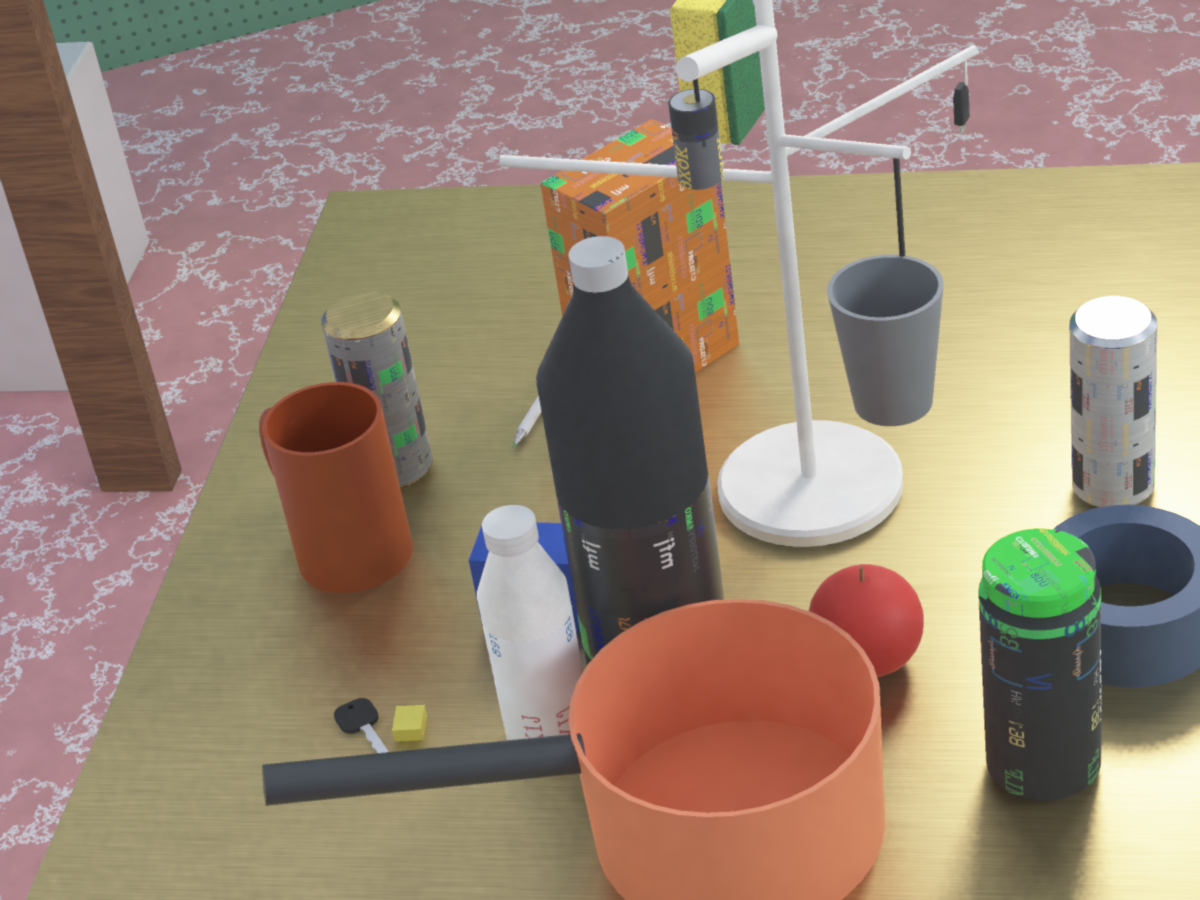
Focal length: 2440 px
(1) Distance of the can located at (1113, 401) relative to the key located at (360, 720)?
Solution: 0.50 m.
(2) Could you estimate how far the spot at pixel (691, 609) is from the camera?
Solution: 1.39 m.
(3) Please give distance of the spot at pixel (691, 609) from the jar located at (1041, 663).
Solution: 0.21 m.
